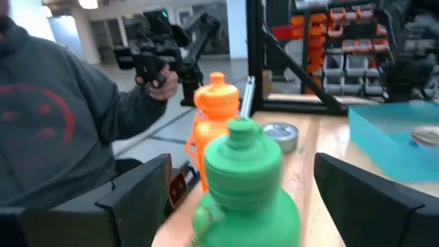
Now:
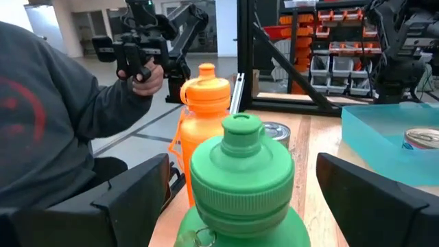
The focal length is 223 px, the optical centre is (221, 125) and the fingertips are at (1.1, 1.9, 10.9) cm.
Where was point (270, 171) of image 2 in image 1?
[263, 160]
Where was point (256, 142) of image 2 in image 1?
[253, 139]
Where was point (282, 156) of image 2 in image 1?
[274, 150]
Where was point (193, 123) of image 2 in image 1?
[206, 125]
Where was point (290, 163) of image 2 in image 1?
[280, 155]
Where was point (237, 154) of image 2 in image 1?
[238, 147]
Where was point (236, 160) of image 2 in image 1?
[237, 152]
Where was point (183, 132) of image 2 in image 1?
[197, 133]
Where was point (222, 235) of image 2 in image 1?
[228, 209]
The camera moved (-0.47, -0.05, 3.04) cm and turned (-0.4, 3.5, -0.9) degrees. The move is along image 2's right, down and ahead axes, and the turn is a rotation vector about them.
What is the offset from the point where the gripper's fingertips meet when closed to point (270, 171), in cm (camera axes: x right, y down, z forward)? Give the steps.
Same point in image 1: (263, 160)
Lens distortion: small
Corrected for the turn = (263, 160) rotated by (0.4, -3.5, 0.9) degrees = (248, 159)
Disparity in x = 248 − 270 = -22 px
Pixels from centre = 248 − 221 = 27 px
Depth = (focal length × move right − pixels from centre × move ahead) / disparity = (223 × (-0.47) − 27 × 3.04) / (-22) = (-104.81 − 82.08) / (-22) = -186.89 / (-22) = 8.5 cm
Right of the camera = (x − centre x) × depth / focal length = (270 − 221) × 8.5 / 223 = 1.9 cm
Down from the camera = (y − centre y) × depth / focal length = (171 − 125) × 8.5 / 223 = 1.8 cm
Offset = (right, down, depth) − fingertips = (1.9, 1.8, 8.5) − (1.1, 1.9, 10.9) = (0.8, -0.1, -2.4) cm
Between the fingers? yes
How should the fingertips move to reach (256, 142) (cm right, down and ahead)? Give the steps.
Same point in image 1: (253, 139)
Lens distortion: small
Corrected for the turn = (253, 139) rotated by (0.4, -3.5, 0.9) degrees = (239, 138)
Disparity in x = 239 − 256 = -17 px
Pixels from centre = 239 − 221 = 18 px
Depth = (focal length × move right − pixels from centre × move ahead) / disparity = (223 × (-0.47) − 18 × 3.04) / (-17) = (-104.81 − 54.72) / (-17) = -159.53 / (-17) = 9.4 cm
Right of the camera = (x − centre x) × depth / focal length = (256 − 221) × 9.4 / 223 = 1.5 cm
Down from the camera = (y − centre y) × depth / focal length = (142 − 125) × 9.4 / 223 = 0.7 cm
Offset = (right, down, depth) − fingertips = (1.5, 0.7, 9.4) − (1.1, 1.9, 10.9) = (0.4, -1.2, -1.5) cm
Between the fingers? maybe
